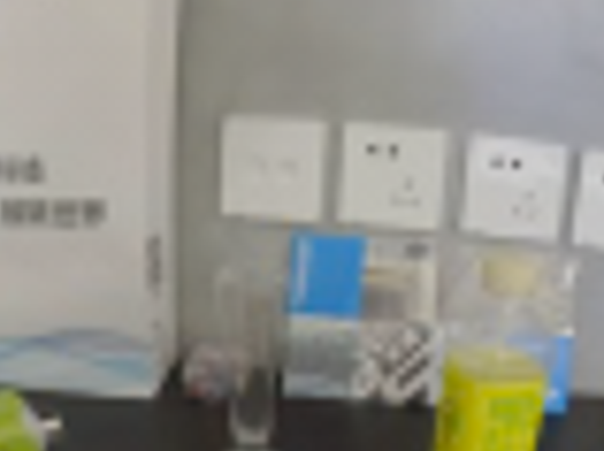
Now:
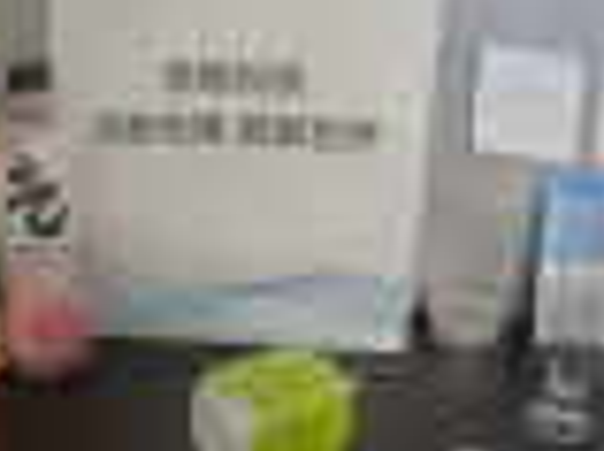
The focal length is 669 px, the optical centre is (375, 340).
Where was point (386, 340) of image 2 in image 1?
[137, 388]
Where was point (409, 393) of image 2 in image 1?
[125, 434]
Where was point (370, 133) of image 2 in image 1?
[98, 210]
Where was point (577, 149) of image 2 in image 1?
[322, 207]
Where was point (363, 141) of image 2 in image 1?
[93, 217]
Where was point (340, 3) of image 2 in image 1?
[64, 102]
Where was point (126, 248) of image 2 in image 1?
out of view
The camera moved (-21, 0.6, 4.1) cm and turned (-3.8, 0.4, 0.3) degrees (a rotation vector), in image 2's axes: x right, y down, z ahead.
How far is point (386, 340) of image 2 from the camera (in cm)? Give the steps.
Same point in image 1: (137, 388)
Lens distortion: too large to triangulate
Depth: about 49.3 cm
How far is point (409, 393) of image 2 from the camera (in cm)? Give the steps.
Same point in image 1: (125, 434)
Lens distortion: too large to triangulate
Depth: about 44.5 cm
